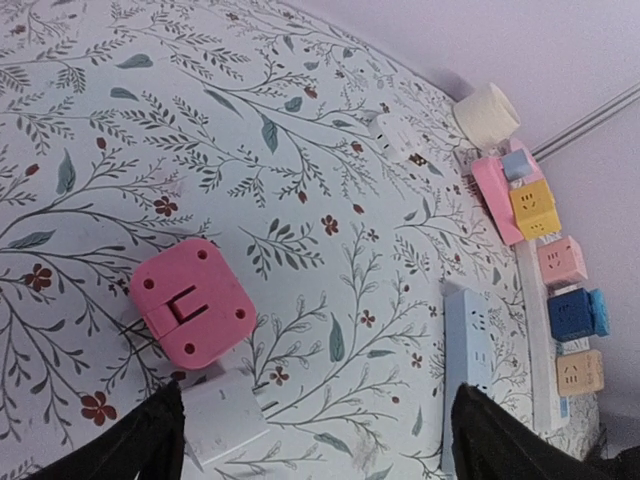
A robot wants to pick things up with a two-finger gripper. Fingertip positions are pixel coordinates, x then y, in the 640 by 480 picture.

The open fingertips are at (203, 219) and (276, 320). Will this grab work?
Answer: No

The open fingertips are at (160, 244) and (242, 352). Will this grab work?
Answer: Yes

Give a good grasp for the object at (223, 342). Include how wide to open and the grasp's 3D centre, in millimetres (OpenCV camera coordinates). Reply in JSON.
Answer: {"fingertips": [[131, 341], [242, 274]], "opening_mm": 80, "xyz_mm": [-72, 40, 182]}

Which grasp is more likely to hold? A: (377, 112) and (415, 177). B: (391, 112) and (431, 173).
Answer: A

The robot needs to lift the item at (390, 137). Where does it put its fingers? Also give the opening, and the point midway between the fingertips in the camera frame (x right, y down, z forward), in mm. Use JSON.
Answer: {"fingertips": [[371, 114], [420, 175]], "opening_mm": 90, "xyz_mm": [90, -104, 371]}

